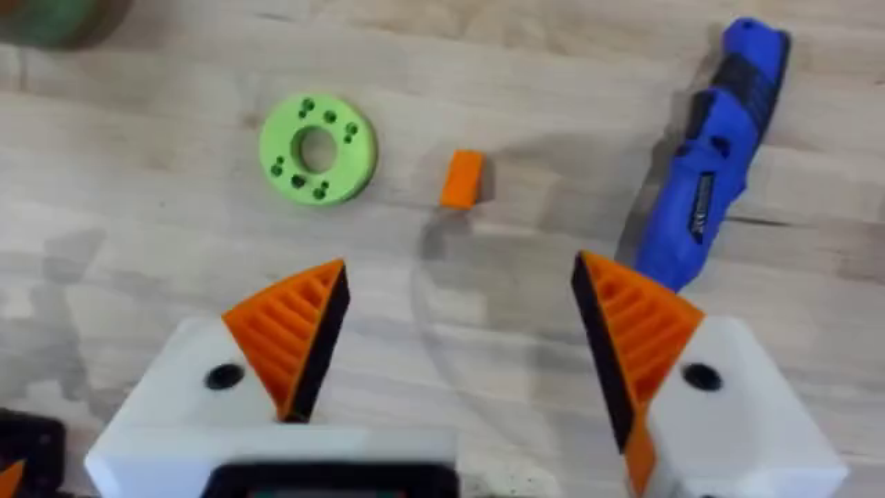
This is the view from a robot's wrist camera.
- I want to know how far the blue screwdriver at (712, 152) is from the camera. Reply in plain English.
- The blue screwdriver at (712, 152) sits 35 centimeters from the camera.
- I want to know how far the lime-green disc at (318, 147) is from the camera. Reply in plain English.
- The lime-green disc at (318, 147) sits 41 centimeters from the camera.
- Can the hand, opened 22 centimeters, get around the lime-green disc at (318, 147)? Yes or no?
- Yes.
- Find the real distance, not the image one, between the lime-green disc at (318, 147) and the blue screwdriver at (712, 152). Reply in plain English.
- Straight-line distance, the lime-green disc at (318, 147) to the blue screwdriver at (712, 152): 29 centimeters.
